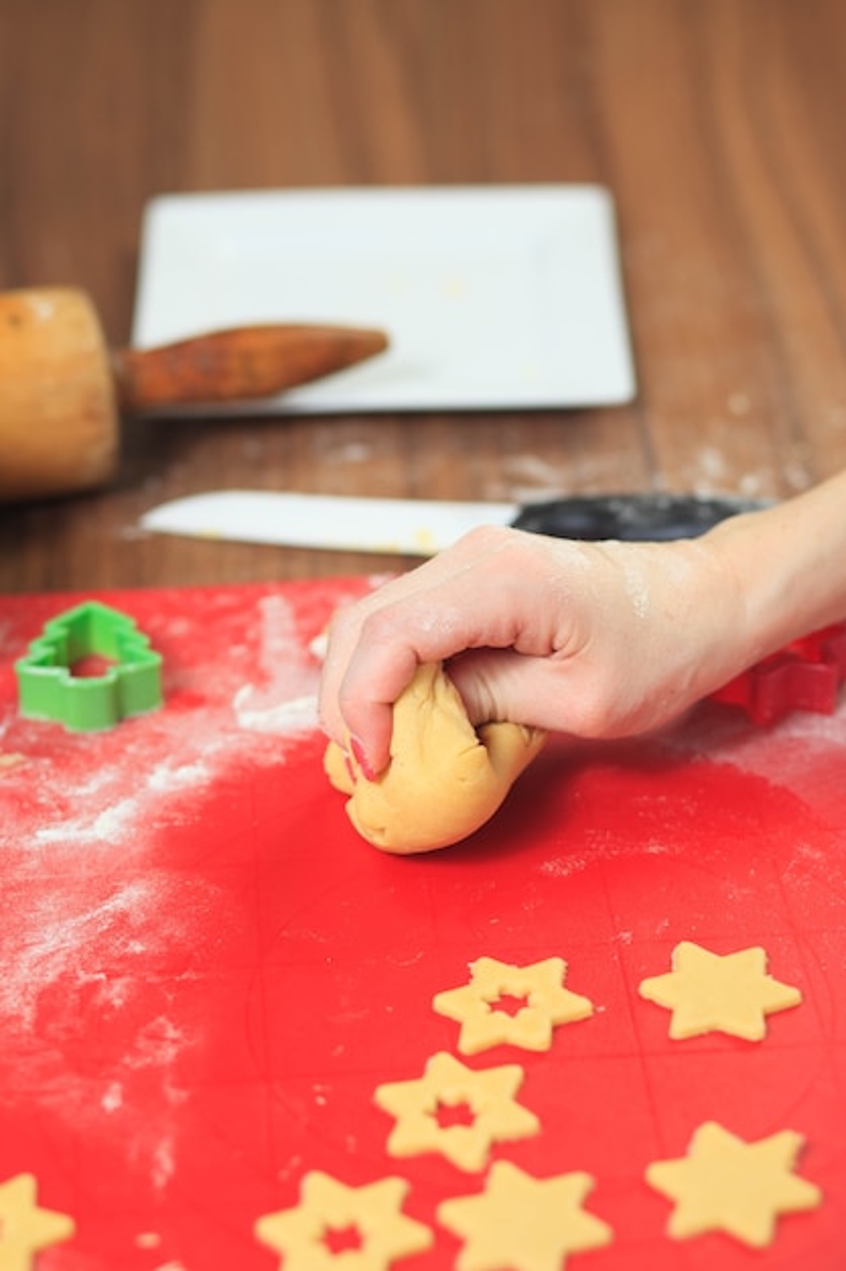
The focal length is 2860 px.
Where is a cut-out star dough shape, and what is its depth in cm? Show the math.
Pixel: (733, 1184)
Edge pixels: (652, 1186), (814, 1184)
Apparent size = √((814 − 652)² + (1186 − 1184)²) = 162 px
True size ≈ 4.8 cm
Depth = focal length × true size ÷ apparent size = 2860 × 4.8 ÷ 162 = 84.7 cm
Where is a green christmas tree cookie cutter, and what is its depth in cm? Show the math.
Pixel: (90, 691)
Edge pixels: (19, 681), (161, 658)
Apparent size = √((161 − 19)² + (681 − 658)²) = 144 px
True size ≈ 5.2 cm
Depth = focal length × true size ÷ apparent size = 2860 × 5.2 ÷ 144 = 103.3 cm
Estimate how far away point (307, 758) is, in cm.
102.4
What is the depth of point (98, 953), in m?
0.930
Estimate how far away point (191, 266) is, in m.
1.361
